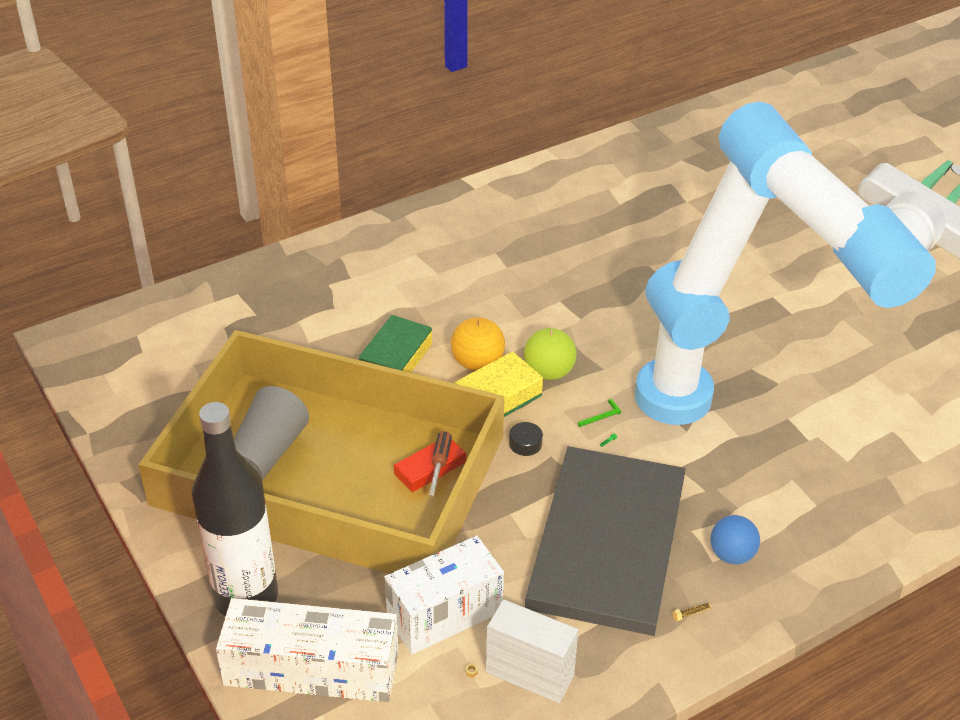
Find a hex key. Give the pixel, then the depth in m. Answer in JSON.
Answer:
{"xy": [602, 415], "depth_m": 1.816}

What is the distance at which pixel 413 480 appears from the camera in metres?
1.706

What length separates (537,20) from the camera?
4011 millimetres

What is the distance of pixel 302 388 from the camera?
1.852 meters

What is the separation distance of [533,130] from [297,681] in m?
2.329

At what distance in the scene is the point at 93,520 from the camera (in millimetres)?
2598

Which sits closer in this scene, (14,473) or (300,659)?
(300,659)

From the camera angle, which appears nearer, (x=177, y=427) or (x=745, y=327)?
(x=177, y=427)

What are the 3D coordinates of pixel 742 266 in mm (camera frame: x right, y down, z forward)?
(396, -141, 2060)

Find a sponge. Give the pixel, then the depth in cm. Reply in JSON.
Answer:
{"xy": [507, 381], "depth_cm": 181.9}

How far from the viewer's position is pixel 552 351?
182.9 cm

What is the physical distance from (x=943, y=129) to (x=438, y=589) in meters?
1.342

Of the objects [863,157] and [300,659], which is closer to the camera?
[300,659]

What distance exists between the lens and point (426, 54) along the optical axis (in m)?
3.864

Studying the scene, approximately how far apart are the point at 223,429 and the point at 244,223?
1.947 meters

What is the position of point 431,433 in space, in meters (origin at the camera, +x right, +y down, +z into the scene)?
(-0.064, 0.096, 1.794)

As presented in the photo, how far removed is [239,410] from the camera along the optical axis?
5.976 ft

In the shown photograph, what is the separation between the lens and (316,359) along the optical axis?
1804mm

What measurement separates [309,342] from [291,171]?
916mm
